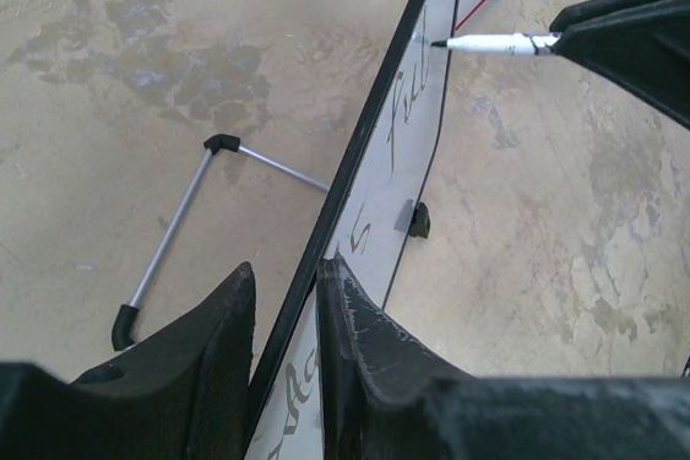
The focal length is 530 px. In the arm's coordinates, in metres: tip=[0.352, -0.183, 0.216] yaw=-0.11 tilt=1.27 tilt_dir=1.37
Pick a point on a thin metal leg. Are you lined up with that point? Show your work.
Thin metal leg: pixel (280, 166)
Going straight down, the gripper lands at: (293, 268)
Offset right in the image ≈ 0.039 m, after correcting for the viewing angle (in raw pixels, the point is left of the landing spot)
Offset up in the image ≈ 0.127 m
Image right, in the arm's axes = (cos(yaw), sin(yaw)) = (cos(-0.11), sin(-0.11)) = (0.994, -0.110)
Image up, in the arm's axes = (-sin(yaw), cos(yaw)) = (0.110, 0.994)
Move = offset right × image right + offset up × image up = 0.039 × (0.994, -0.110) + 0.127 × (0.110, 0.994) = (0.053, 0.122) m
Target = tip + move = (0.352, -0.183) + (0.053, 0.122) = (0.405, -0.061) m
Length of the move = √(0.053² + 0.122²) = 0.133 m
Lined up (within 0.02 m)? 0.133 ≥ 0.02, so no
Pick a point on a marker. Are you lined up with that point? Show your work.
Marker: pixel (521, 43)
Going straight down, the gripper lands at: (293, 268)
Offset right in the image ≈ 0.101 m
Offset up in the image ≈ 0.109 m
Image right, in the arm's axes = (cos(yaw), sin(yaw)) = (cos(-0.11), sin(-0.11)) = (0.994, -0.110)
Image up, in the arm's axes = (-sin(yaw), cos(yaw)) = (0.110, 0.994)
Move = offset right × image right + offset up × image up = 0.101 × (0.994, -0.110) + 0.109 × (0.110, 0.994) = (0.112, 0.097) m
Target = tip + move = (0.352, -0.183) + (0.112, 0.097) = (0.464, -0.086) m
Length of the move = √(0.112² + 0.097²) = 0.148 m
Lined up (within 0.02 m)? 0.148 ≥ 0.02, so no
